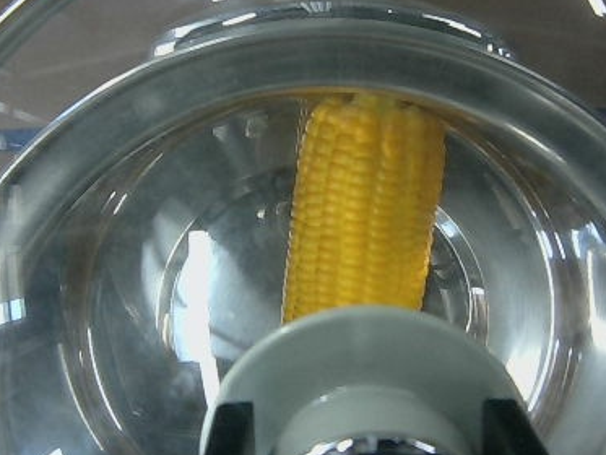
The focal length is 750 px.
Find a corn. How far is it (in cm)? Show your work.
Pixel: (369, 168)
Opposite edges: (292, 203), (433, 218)
Span in pixels = sqrt((433 - 292)^2 + (218 - 203)^2) = 142 px
Physical span ≈ 4.7 cm
Depth = focal length * physical span / span in pixels = 750 * 4.7 / 142 = 24.8 cm
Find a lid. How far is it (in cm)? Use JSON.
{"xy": [77, 254], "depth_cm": 23.7}
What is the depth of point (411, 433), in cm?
13.6
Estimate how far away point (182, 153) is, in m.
0.259
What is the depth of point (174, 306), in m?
0.282
